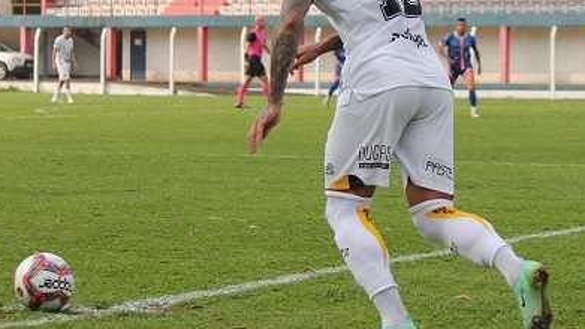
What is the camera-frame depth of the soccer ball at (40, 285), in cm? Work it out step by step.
Opposite edges: (13, 282), (74, 282)
Real size across the view ≈ 29.1 cm
Apparent size = 74 - 13 = 61 px
Focal length ≈ 1300 px
Depth = focal length * real size / apparent size = 1300 * 29.1 / 61 = 620.2 cm
